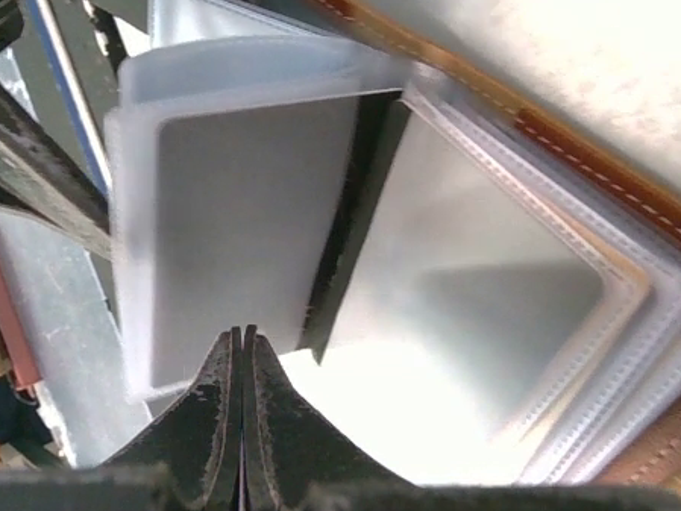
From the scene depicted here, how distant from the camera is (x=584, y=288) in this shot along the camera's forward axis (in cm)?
10.9

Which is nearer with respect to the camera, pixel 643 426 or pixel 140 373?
pixel 643 426

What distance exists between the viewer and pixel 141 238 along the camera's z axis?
0.13 meters

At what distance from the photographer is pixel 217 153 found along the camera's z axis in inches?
4.93

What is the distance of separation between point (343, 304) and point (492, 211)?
5.6cm

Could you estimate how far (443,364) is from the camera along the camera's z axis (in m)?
0.14

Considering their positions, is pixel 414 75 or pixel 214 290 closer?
pixel 414 75

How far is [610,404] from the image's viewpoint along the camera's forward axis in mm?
115

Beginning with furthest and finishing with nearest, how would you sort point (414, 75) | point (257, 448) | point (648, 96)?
point (414, 75)
point (648, 96)
point (257, 448)

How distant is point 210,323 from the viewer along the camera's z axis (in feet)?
0.53

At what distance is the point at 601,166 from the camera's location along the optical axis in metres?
0.12

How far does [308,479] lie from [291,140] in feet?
0.25

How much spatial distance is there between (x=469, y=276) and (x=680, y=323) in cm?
3.6

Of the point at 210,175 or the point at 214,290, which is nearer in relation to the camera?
the point at 210,175

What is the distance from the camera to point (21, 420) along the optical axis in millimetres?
953

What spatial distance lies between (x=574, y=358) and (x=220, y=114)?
74 millimetres

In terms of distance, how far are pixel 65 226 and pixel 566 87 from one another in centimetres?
10.5

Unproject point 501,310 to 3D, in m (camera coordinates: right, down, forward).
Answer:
(0.029, 0.010, 0.124)

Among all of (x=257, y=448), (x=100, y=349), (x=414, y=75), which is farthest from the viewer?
(x=100, y=349)

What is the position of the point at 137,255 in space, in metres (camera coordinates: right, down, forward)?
(-0.043, 0.000, 0.133)

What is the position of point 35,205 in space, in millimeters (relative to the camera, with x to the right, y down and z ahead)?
(-69, -11, 140)

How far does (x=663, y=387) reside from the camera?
0.11 meters

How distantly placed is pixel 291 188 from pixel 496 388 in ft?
0.19
